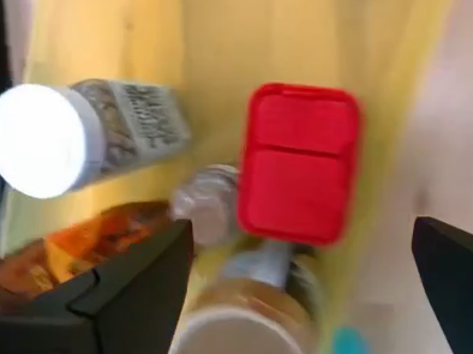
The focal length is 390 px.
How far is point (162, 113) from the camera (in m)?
0.21
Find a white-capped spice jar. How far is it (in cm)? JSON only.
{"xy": [61, 139], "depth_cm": 14.6}
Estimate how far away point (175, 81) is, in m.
0.25
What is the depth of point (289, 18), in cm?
22.7
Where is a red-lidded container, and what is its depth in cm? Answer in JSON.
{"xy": [300, 162], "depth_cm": 15.7}
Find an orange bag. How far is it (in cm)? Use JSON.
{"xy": [61, 251], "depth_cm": 18.6}
